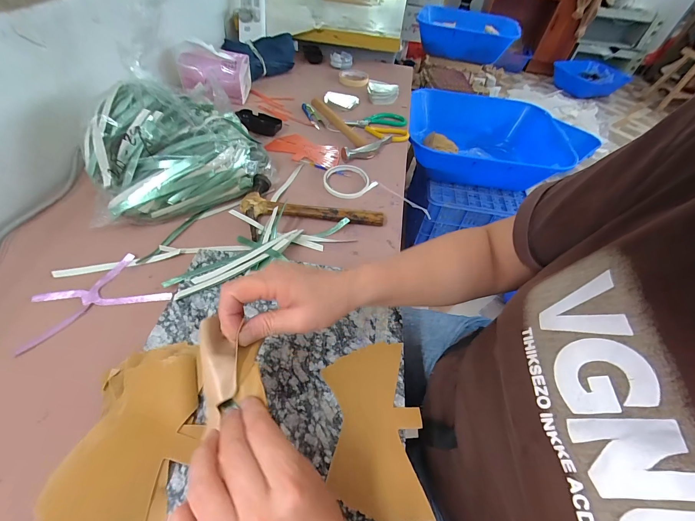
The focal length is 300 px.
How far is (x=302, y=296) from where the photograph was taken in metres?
0.26

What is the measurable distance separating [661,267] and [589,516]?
0.15 meters

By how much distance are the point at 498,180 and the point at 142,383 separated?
1.19 meters

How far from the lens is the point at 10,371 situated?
32.3 cm

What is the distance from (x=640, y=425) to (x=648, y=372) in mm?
31

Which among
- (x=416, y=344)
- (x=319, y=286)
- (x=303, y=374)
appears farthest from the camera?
(x=416, y=344)

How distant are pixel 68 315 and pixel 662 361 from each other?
1.841 ft

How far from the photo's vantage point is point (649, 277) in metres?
0.18

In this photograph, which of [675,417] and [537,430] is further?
[537,430]

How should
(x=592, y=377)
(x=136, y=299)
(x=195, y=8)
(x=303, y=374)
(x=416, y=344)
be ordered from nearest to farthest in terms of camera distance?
(x=592, y=377)
(x=303, y=374)
(x=136, y=299)
(x=416, y=344)
(x=195, y=8)

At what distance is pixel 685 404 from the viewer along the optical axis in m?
0.16

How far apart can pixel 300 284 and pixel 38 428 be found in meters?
0.31

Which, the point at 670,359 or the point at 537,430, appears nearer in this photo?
the point at 670,359

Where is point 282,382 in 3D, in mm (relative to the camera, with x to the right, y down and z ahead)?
(-72, 136, 333)

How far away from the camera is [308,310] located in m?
0.26

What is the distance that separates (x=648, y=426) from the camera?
0.541 feet

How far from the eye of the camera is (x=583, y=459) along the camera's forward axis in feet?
0.58

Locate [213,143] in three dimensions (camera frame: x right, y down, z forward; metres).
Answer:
(-0.206, -0.179, 0.458)

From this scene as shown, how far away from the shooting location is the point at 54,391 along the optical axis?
1.033 feet

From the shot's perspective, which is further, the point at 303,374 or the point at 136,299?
the point at 136,299

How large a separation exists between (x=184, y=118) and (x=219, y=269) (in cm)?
23.9

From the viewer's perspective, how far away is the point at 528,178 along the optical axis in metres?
1.09

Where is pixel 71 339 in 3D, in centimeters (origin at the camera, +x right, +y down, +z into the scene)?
(-31.9, 9.2, 34.5)
